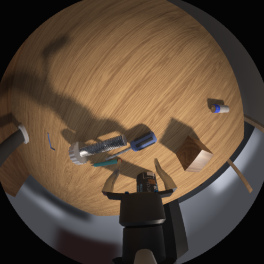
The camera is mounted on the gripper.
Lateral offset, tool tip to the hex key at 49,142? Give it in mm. Left by 256 millimetres.
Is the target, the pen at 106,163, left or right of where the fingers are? Left.
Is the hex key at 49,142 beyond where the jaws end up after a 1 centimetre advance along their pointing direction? Yes.
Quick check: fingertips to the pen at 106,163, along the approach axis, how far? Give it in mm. 18 millimetres.
